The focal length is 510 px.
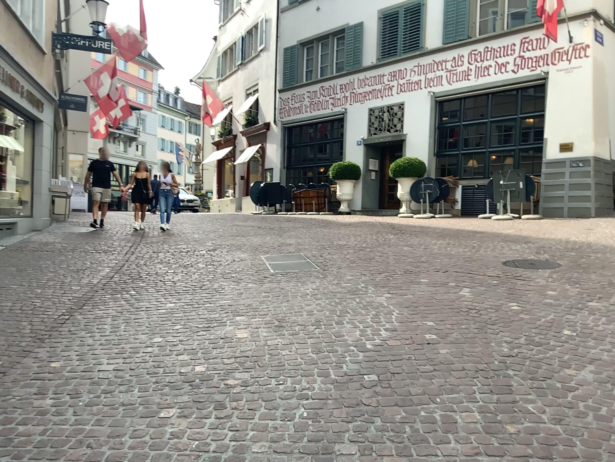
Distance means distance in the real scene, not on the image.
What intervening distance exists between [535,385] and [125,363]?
9.15 ft

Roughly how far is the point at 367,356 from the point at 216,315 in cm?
170

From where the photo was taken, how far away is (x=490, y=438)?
2629mm

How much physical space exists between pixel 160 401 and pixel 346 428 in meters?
1.14

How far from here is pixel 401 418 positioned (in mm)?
2832

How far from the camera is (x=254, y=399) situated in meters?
3.09

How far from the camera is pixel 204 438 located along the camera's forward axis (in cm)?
266

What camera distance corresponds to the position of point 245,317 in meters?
4.75

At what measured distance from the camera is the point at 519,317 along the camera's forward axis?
180 inches

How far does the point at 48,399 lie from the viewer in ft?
10.3

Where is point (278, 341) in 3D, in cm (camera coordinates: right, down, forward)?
(-19, 88, 408)

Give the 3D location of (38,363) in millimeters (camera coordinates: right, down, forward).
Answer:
(-1917, 958, 3717)

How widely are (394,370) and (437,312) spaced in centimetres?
147

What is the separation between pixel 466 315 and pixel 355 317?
1016 millimetres

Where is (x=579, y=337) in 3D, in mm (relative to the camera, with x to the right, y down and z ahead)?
(2194, 837, 4062)

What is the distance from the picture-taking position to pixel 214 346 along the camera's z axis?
13.1 ft

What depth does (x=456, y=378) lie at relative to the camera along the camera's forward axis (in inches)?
131
